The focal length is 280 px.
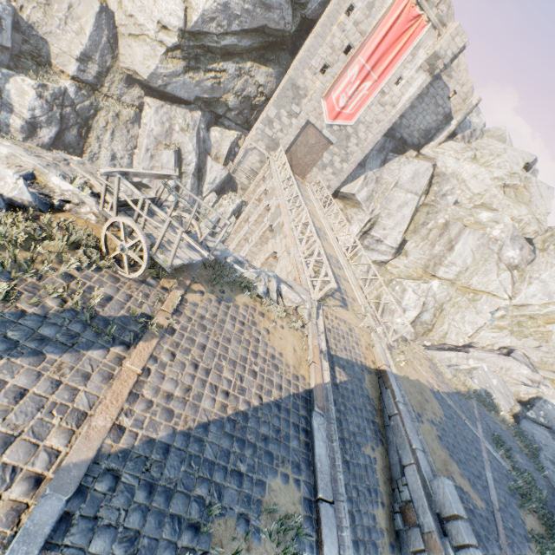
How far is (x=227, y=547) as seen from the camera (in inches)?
147

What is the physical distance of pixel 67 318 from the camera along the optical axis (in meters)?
4.45

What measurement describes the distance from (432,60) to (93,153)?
25.4 meters

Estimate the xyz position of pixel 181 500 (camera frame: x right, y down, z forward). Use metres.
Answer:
(-1.30, 3.03, 3.77)

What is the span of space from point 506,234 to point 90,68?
34.2 metres

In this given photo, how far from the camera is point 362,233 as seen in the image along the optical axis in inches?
1070

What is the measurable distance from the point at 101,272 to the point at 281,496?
17.1ft

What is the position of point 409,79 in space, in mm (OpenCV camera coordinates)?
(10209, -15297, 21422)

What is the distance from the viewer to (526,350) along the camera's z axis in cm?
2092

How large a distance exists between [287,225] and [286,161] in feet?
24.8

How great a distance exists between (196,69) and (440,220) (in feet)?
80.6

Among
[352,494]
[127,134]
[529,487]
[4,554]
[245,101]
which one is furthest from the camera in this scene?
[245,101]

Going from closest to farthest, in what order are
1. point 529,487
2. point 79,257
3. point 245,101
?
point 79,257 → point 529,487 → point 245,101

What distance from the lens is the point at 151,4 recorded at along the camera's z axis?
17.7 metres

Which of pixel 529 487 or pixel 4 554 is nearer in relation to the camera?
pixel 4 554

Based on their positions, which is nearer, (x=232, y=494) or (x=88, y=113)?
(x=232, y=494)

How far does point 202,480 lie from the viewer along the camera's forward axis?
161 inches

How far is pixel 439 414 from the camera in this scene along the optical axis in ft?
34.2

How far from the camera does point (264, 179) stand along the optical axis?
2455 cm

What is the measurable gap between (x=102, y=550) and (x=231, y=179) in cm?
2495

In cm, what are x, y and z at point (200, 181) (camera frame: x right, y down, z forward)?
(-649, -810, 2347)

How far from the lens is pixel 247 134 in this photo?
984 inches

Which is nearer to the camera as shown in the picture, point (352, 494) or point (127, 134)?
point (352, 494)
